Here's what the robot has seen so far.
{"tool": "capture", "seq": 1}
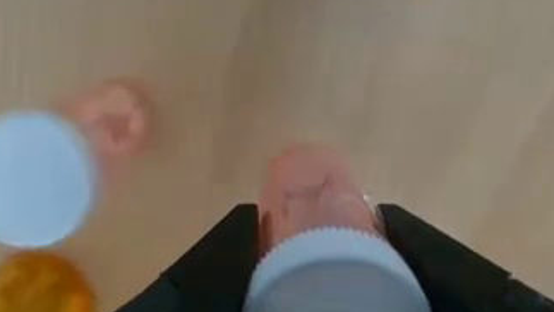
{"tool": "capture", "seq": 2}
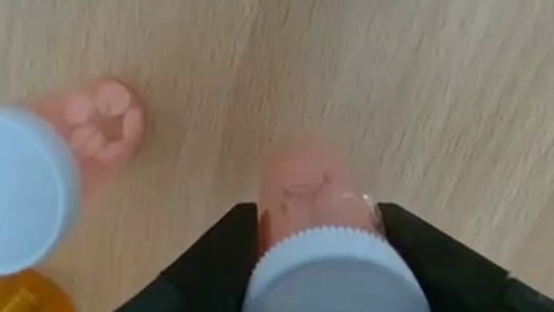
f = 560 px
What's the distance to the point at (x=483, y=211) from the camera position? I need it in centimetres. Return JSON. {"value_cm": 14.8}
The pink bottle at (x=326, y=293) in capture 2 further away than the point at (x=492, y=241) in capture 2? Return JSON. {"value": false}
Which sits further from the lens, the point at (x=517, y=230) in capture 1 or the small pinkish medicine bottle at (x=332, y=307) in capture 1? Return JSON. {"value": "point at (x=517, y=230) in capture 1"}
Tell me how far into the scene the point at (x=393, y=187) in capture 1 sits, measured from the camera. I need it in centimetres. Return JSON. {"value_cm": 16.9}
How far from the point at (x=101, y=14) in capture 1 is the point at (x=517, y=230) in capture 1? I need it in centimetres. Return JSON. {"value_cm": 13.9}
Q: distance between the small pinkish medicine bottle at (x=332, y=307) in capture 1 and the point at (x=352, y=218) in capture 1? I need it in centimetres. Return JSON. {"value_cm": 1.6}
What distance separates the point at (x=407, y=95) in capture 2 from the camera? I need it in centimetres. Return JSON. {"value_cm": 14.1}
